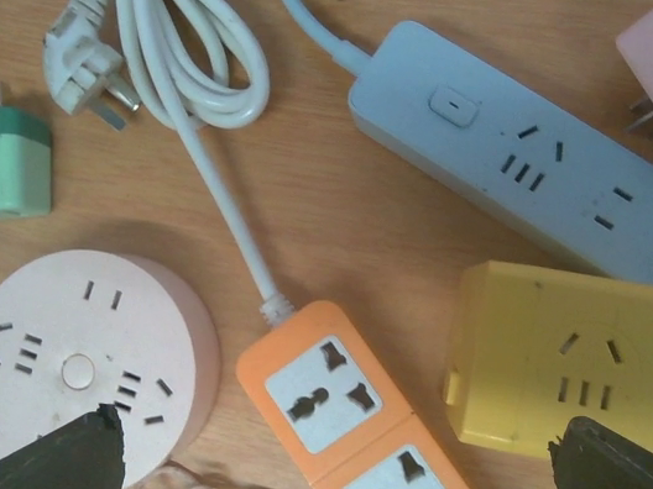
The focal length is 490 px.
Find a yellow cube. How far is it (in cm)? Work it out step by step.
Location: (562, 355)
Edges: (544, 458), (575, 274)
Size in pixels = sqrt((575 - 544)^2 + (458 - 274)^2) = 187 px
Physical size ≈ 5.7 cm
Distance = focal length * physical size / size in pixels = 490 * 5.7 / 187 = 14.9 cm
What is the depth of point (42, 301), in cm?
19.8
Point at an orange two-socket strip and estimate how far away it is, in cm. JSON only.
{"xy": [370, 453], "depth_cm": 18.0}
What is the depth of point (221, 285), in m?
0.220
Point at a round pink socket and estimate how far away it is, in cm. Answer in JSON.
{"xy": [79, 361], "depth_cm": 19.5}
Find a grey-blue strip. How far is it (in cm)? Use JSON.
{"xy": [549, 169], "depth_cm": 18.2}
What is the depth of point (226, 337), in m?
0.218
